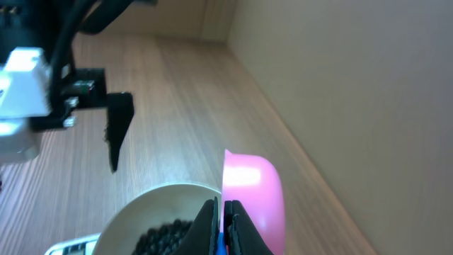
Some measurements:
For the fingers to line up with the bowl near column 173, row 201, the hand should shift 6.4 cm left.
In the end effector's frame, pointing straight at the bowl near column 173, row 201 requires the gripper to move down.
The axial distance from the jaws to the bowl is 15.0 cm.
